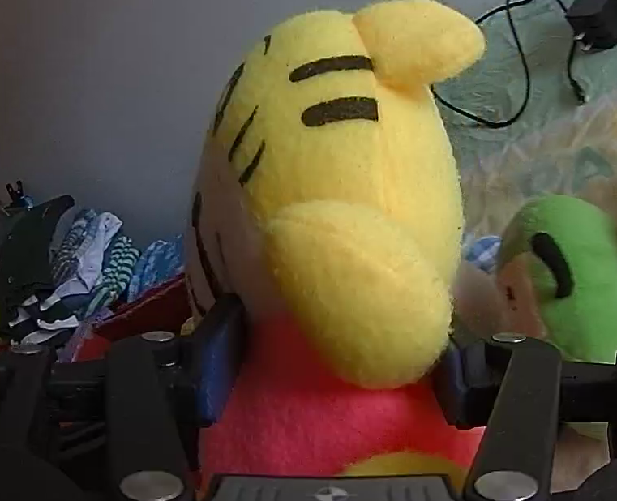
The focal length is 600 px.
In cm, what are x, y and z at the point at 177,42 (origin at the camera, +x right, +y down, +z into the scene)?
(-18.5, -28.6, 79.8)

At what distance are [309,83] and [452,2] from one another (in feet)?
2.000

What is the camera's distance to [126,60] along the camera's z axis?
0.847 meters

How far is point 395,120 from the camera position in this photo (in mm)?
123

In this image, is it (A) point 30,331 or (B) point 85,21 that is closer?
(B) point 85,21

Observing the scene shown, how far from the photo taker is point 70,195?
1.158m

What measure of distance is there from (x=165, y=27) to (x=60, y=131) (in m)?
0.353

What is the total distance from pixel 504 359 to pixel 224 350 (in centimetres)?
5.1

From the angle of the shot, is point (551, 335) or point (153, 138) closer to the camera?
point (551, 335)

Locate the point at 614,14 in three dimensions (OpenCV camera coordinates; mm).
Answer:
(254, -190, 429)

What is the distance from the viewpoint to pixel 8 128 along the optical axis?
104.8 centimetres

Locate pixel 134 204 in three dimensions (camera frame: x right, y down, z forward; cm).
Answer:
(-33.2, -8.2, 112.1)

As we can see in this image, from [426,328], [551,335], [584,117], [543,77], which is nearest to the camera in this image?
[426,328]

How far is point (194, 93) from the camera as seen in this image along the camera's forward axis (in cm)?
86.6

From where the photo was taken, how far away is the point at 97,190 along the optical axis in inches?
44.12

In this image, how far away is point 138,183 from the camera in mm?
1070

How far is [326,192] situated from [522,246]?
205 millimetres

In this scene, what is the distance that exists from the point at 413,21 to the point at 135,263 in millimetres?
1000

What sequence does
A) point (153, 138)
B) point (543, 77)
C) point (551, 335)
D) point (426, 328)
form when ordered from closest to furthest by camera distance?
point (426, 328), point (551, 335), point (543, 77), point (153, 138)

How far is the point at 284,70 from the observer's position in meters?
0.125

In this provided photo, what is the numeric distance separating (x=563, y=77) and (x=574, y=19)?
0.169 feet

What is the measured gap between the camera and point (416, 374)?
0.106 m

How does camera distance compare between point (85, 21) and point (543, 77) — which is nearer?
point (543, 77)
